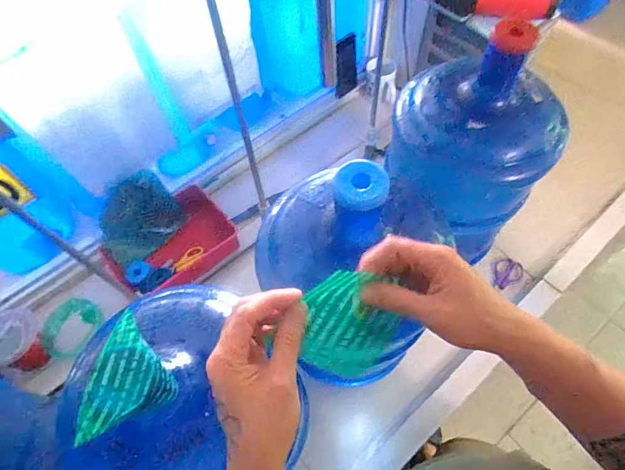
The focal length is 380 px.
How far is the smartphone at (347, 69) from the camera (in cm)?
102.6
